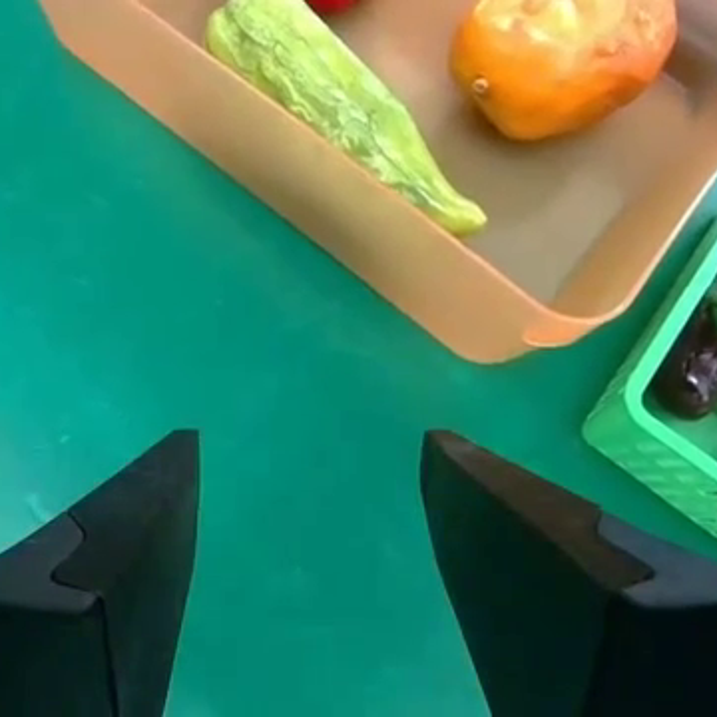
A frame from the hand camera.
Q: Is the green cucumber at (341, 100) at a distance of less than 35 cm from the tips of the gripper fingers?
(A) Yes (B) No
A: (A)
